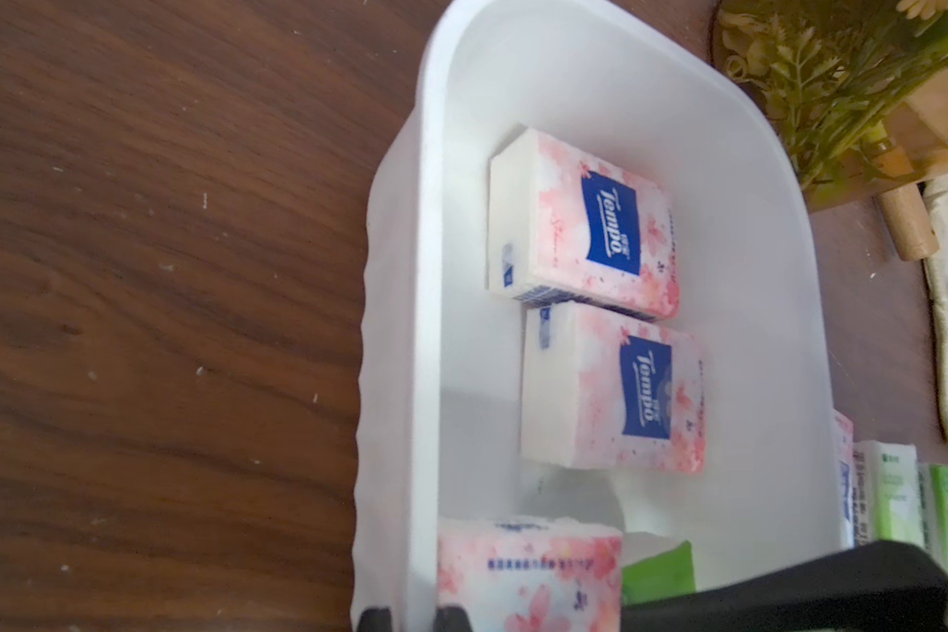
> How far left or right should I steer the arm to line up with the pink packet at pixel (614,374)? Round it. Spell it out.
Right by seven centimetres
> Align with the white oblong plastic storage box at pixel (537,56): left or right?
Right
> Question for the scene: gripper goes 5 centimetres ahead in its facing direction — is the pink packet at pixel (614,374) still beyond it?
Yes
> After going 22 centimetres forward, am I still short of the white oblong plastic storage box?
No
